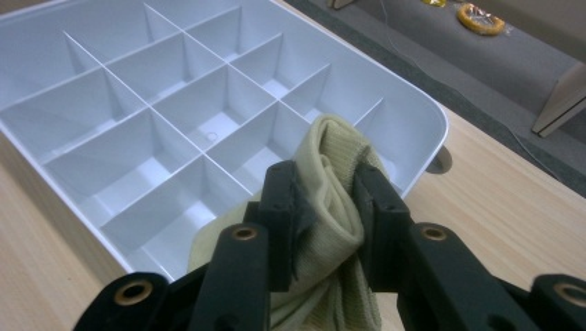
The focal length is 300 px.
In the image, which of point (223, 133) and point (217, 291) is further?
point (223, 133)

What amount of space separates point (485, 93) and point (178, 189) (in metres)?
1.896

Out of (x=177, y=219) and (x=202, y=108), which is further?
(x=202, y=108)

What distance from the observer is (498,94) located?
65.83 inches

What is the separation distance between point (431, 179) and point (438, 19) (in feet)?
7.070

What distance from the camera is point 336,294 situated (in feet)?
0.296

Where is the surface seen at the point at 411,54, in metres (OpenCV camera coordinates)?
(0.694, -0.649, 1.749)

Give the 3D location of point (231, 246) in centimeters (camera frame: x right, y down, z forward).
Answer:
(-1.3, 1.7, 6.3)

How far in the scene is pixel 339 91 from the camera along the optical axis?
0.296 metres

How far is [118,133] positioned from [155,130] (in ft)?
0.099

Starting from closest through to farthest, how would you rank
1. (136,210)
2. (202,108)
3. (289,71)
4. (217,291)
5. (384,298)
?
1. (217,291)
2. (136,210)
3. (384,298)
4. (202,108)
5. (289,71)

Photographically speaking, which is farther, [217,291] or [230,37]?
[230,37]

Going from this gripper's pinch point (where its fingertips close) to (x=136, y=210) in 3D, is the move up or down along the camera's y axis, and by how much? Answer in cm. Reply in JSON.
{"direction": "down", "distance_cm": 2.3}

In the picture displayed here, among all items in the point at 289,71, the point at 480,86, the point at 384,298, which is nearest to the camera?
the point at 384,298

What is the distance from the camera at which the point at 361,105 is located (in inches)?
11.41

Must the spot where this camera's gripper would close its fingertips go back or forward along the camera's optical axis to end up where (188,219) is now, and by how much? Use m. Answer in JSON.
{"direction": "forward", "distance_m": 0.128}

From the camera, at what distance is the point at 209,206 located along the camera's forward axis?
24.9cm

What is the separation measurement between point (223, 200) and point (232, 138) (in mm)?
51

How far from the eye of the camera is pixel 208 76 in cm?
25.9

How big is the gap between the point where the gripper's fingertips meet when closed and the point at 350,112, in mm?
205

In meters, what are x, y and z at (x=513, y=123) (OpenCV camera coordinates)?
(1.156, -0.220, 1.560)

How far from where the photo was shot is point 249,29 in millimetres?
324

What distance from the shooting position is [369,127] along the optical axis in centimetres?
29.0

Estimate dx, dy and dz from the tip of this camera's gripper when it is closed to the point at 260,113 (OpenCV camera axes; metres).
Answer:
(-0.035, -0.049, 0.132)

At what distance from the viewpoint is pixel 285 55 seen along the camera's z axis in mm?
313

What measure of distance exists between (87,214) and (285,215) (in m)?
0.224

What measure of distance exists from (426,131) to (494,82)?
1.864 m
